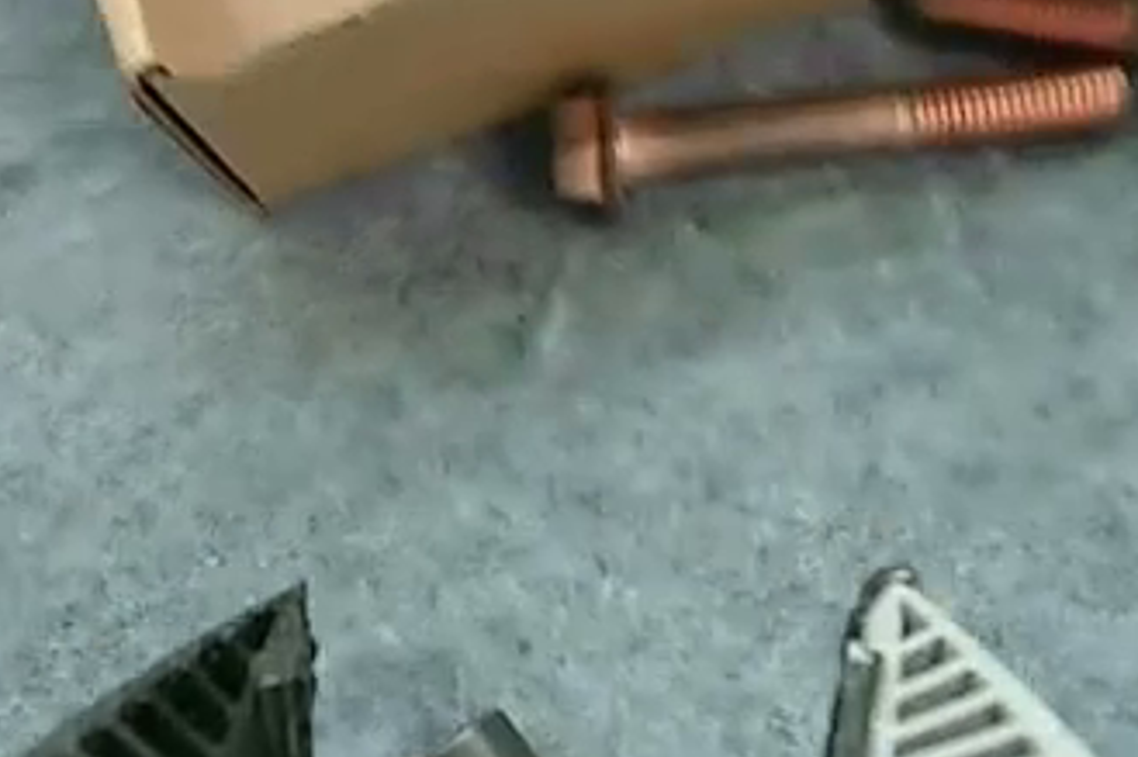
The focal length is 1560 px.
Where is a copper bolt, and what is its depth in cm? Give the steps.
Pixel: (613, 150)
Edges: (553, 150), (1117, 127)
Span in the image = sqrt((1117 - 553)**2 + (150 - 127)**2) = 564 px
True span ~ 7.4 cm
Distance from the camera = focal length * true span / span in the image = 1560 * 7.4 / 564 = 20.5 cm
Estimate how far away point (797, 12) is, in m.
0.22
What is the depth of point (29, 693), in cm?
22.8
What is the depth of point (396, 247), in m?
0.23
